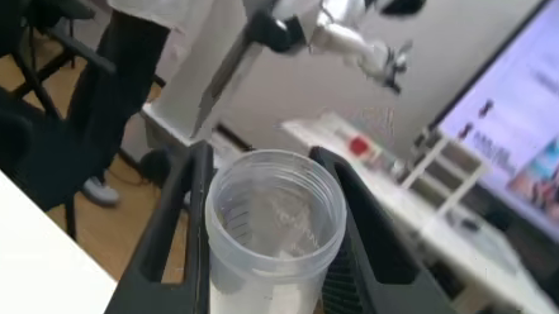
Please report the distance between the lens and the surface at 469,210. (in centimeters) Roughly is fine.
275 centimeters
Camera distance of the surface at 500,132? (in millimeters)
2544 millimeters
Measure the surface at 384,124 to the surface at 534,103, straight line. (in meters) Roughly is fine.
0.87 meters
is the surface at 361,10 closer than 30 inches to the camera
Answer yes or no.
no
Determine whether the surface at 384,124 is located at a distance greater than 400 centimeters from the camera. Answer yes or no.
no
